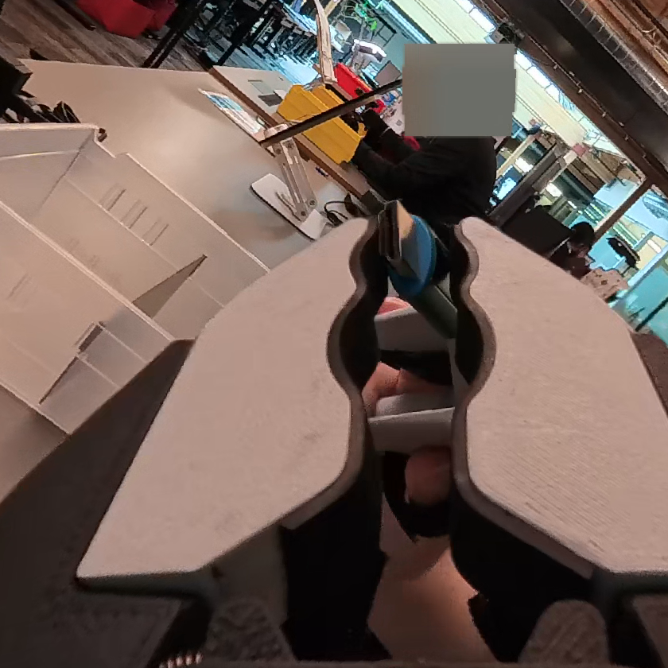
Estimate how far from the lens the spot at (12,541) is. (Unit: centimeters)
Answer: approx. 7.5 centimeters
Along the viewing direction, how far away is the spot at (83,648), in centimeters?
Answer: approx. 6.5 centimeters
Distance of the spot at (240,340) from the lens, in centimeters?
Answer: approx. 9.8 centimeters
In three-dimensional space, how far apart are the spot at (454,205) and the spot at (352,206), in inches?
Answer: approx. 27.4 inches
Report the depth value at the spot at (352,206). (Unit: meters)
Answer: approx. 1.766 meters
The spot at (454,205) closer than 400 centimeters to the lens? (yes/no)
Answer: yes
